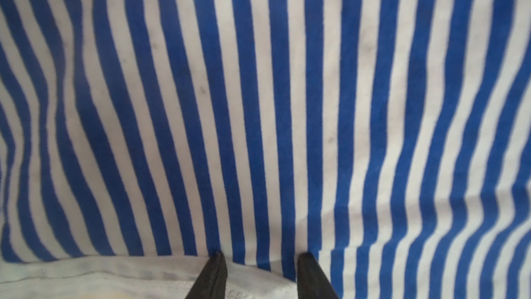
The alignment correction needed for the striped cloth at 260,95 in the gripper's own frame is 0.1 centimeters right and 6.4 centimeters up.
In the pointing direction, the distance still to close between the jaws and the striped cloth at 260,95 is 1.3 centimeters.
